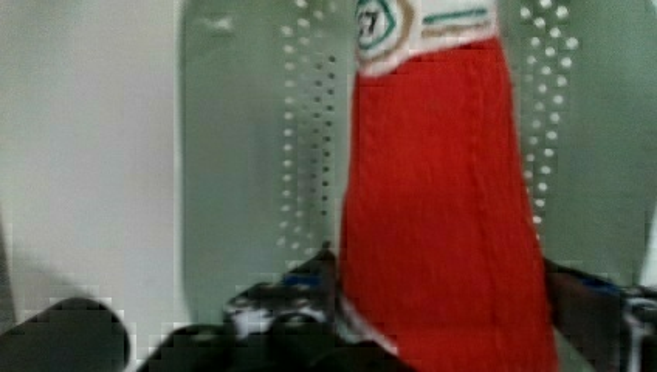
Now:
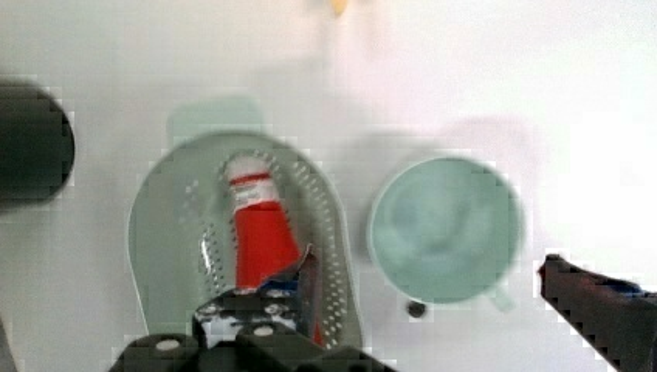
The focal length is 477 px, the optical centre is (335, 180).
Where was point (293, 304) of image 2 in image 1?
on the gripper
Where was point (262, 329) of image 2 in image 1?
on the gripper
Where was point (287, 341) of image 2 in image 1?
on the gripper
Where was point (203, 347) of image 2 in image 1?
on the gripper
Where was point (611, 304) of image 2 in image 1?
on the gripper
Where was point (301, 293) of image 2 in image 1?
on the gripper
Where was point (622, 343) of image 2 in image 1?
on the gripper
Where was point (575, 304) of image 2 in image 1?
on the gripper
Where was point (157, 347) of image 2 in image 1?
on the gripper
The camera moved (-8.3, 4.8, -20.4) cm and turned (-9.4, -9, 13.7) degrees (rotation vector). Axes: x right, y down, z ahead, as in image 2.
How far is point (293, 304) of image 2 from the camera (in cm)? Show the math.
Match in image 1: it moves with the camera, so can't triangulate
Depth ≈ 11.6 cm
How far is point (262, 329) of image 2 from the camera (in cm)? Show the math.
Match in image 1: it moves with the camera, so can't triangulate
Depth ≈ 10.0 cm
